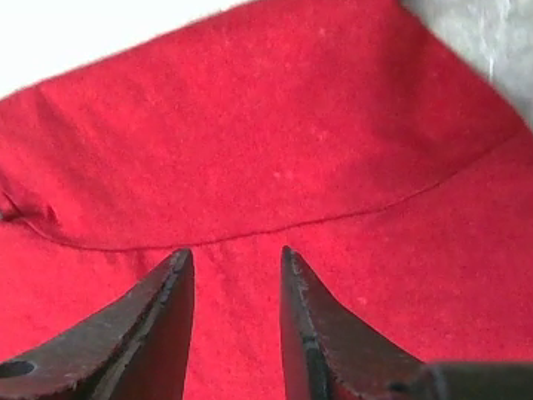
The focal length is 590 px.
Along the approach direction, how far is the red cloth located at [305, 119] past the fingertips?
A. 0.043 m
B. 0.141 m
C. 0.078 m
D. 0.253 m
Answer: C
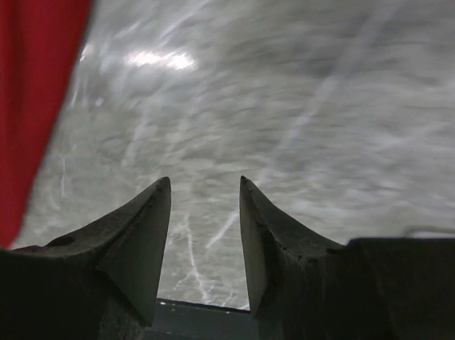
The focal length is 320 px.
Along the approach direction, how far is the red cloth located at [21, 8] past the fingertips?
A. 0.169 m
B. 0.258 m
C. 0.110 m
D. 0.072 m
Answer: C
